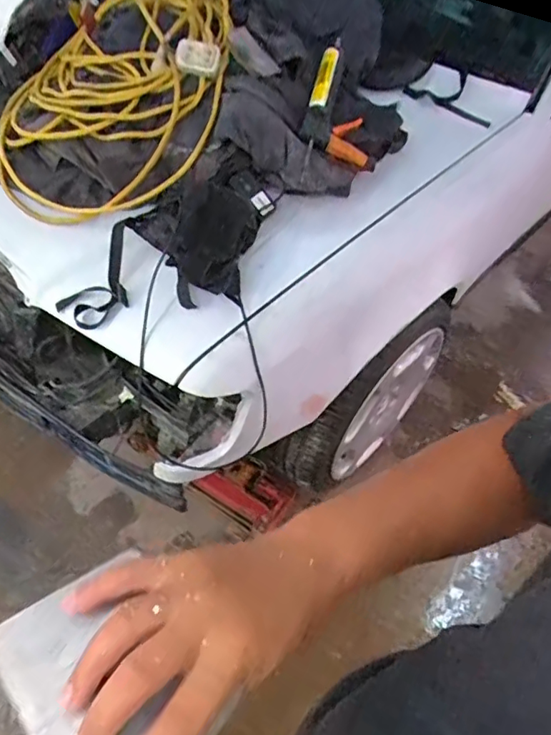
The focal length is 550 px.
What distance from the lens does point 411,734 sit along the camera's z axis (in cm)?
31.9

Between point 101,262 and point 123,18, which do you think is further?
point 123,18

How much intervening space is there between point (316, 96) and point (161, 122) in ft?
1.191

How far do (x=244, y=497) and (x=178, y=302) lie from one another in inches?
27.16

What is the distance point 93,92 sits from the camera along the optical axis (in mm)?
1122

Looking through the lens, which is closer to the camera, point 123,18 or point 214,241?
point 214,241

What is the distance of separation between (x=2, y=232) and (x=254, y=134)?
0.526m

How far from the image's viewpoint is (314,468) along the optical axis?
53.90 inches

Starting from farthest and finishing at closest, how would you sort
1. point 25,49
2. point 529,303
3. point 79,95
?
point 529,303 → point 25,49 → point 79,95

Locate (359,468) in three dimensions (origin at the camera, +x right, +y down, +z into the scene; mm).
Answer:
(255, 307, 1668)

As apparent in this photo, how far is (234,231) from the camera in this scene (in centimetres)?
103.1

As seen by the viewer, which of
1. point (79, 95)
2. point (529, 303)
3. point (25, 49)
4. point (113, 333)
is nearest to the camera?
point (113, 333)

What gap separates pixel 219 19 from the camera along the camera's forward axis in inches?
45.36

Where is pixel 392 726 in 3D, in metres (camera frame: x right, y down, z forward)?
(0.073, 0.225, 0.345)

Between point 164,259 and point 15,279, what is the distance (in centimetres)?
30.1

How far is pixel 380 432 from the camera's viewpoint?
1633mm

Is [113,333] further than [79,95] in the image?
No

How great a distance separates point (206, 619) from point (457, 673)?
0.148 meters

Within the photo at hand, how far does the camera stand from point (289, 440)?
51.57 inches

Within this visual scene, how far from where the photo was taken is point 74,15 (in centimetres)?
129.0

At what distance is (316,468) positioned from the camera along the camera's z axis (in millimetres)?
1369

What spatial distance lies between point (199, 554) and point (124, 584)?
48 millimetres

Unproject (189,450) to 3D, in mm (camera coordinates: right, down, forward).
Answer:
(-172, 166, 1090)
